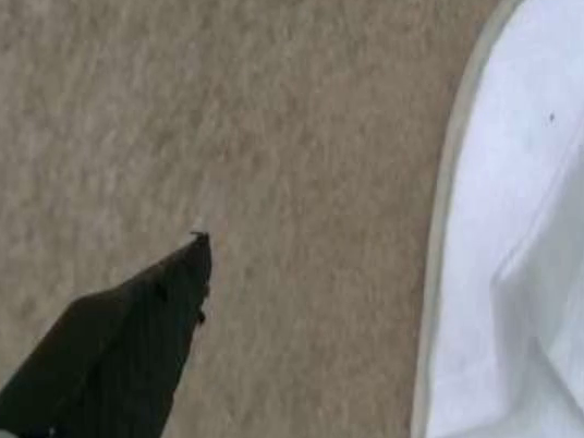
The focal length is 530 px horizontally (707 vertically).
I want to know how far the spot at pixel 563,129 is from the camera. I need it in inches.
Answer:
7.4 inches
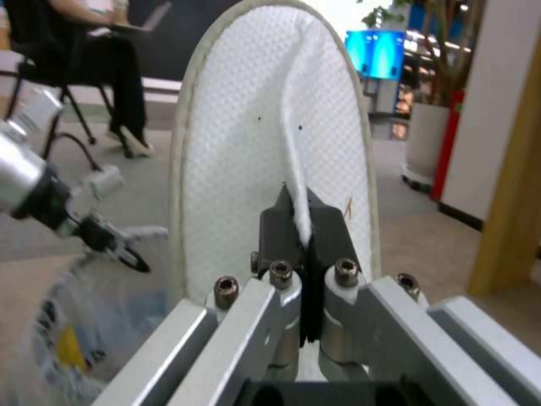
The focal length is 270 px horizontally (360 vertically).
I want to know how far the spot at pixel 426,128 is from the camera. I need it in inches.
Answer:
76.8 inches
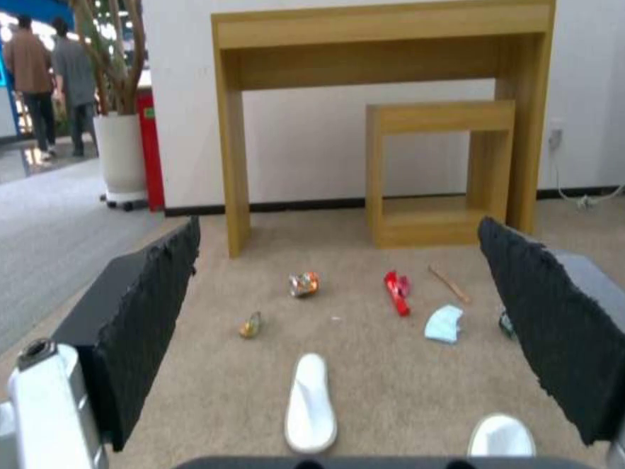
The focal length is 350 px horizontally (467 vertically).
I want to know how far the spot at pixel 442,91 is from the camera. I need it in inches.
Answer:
78.9 inches
